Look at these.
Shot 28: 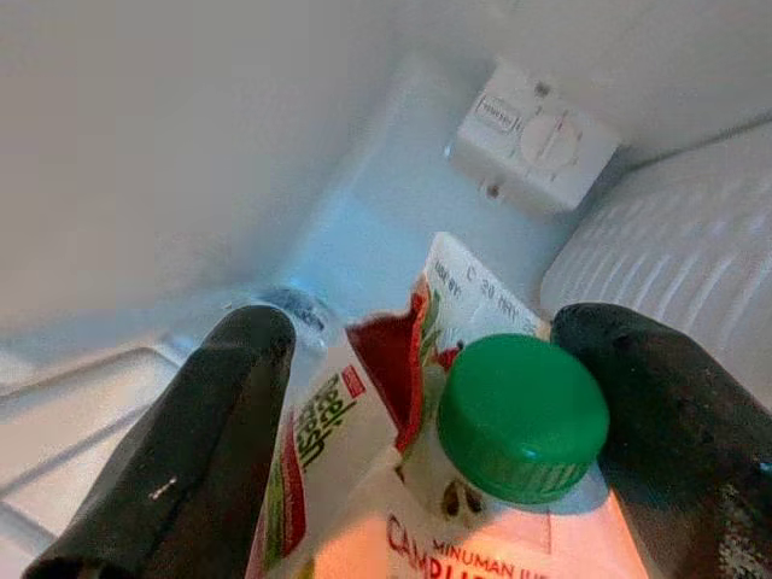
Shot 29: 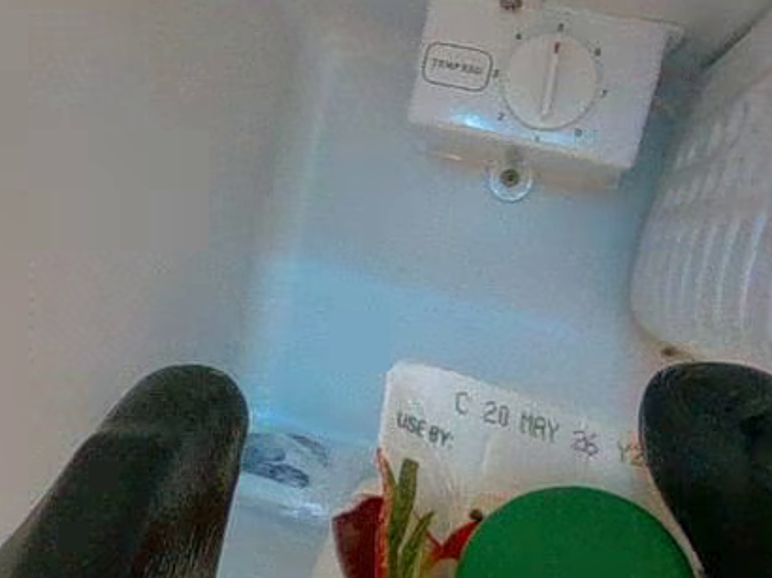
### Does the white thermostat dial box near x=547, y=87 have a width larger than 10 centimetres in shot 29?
no

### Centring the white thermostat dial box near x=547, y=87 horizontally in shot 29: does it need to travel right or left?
left

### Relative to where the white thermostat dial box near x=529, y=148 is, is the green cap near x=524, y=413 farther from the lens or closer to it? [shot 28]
closer

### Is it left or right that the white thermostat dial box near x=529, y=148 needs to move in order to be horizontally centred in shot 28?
left

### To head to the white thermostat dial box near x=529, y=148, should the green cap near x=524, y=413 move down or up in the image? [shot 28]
up

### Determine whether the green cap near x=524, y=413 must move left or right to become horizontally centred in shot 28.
left

